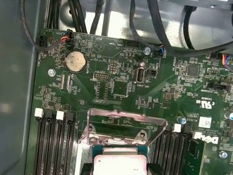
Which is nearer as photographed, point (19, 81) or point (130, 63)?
point (19, 81)

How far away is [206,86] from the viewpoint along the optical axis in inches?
7.95

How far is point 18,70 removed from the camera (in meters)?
0.156

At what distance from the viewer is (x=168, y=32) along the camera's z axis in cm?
21.3

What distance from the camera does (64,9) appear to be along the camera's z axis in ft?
0.677

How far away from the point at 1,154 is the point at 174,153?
0.165m

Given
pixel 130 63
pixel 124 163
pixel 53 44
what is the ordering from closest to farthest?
pixel 124 163, pixel 53 44, pixel 130 63

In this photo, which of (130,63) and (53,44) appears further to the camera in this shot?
(130,63)

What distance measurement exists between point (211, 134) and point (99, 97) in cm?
12.9

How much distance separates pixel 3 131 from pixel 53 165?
2.80 inches

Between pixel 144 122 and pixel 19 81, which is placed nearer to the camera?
pixel 19 81

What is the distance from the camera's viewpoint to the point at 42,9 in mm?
192

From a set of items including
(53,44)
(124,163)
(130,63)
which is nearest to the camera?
(124,163)

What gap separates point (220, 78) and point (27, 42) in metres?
0.198

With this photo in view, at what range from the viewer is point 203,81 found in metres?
0.202

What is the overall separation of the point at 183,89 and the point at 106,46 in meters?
0.093

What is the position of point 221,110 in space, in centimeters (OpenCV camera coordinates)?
(11.4, 2.6, 20.3)

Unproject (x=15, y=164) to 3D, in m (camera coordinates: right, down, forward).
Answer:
(-0.097, 0.074, 0.167)

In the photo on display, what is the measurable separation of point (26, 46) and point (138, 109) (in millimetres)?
125

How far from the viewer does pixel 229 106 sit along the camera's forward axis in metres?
0.204

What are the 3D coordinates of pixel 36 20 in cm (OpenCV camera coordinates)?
(-7.8, -6.6, 18.1)

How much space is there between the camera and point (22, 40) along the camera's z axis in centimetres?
15.7

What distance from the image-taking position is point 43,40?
0.181m
